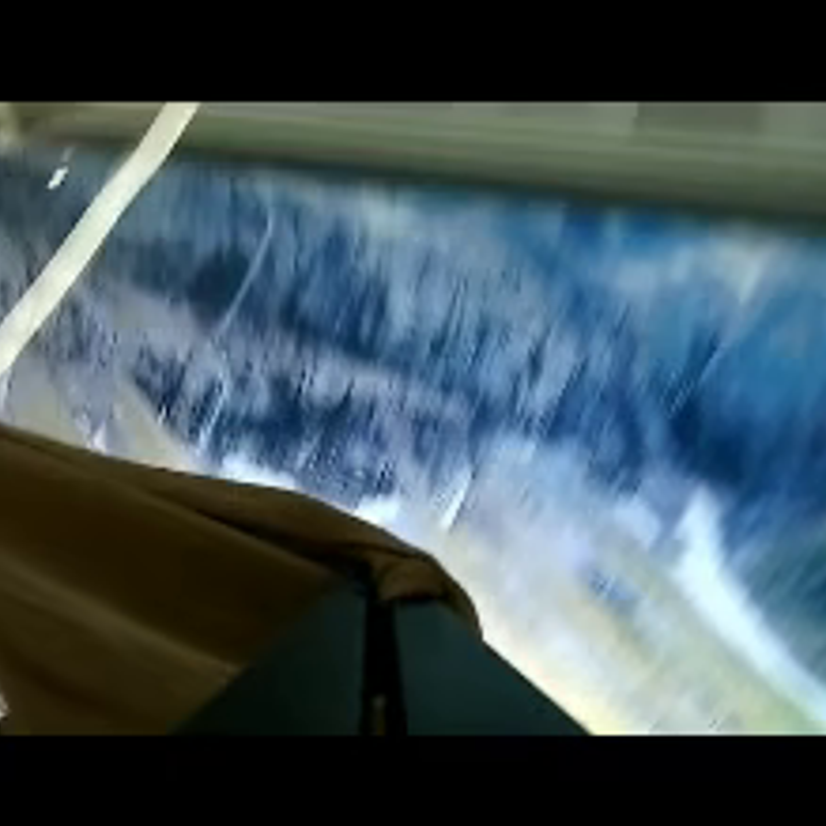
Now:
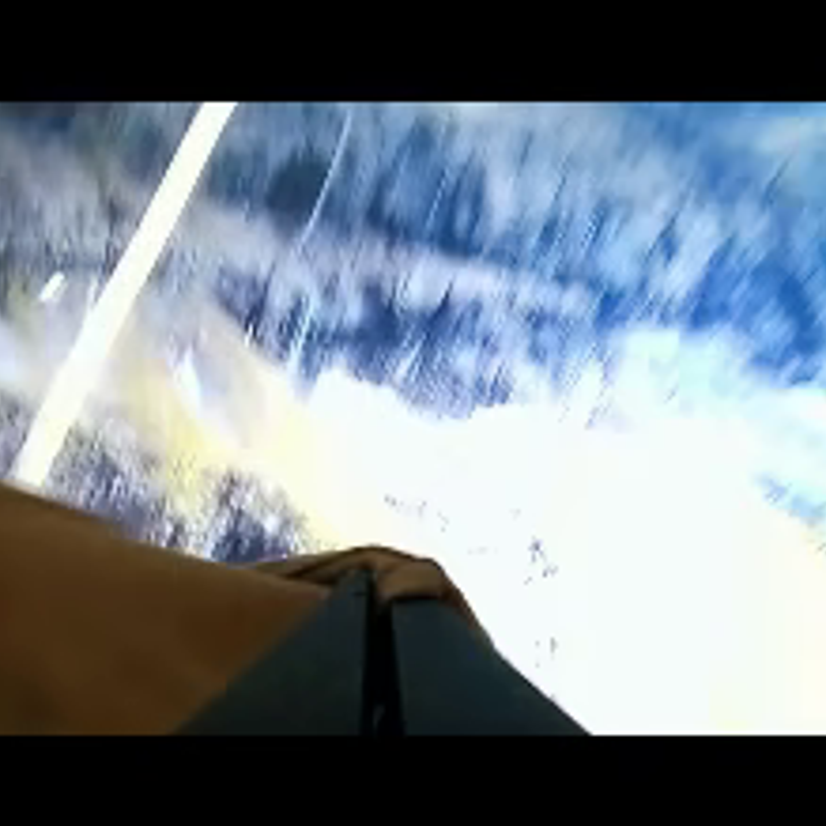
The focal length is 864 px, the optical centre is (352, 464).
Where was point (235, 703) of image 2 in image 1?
on the gripper
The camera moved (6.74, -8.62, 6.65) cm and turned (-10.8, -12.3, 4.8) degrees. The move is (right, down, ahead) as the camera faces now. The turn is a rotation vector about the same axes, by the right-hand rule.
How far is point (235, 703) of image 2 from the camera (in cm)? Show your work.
Match in image 1: it moves with the camera, so can't triangulate
Estimated depth ~ 11.1 cm
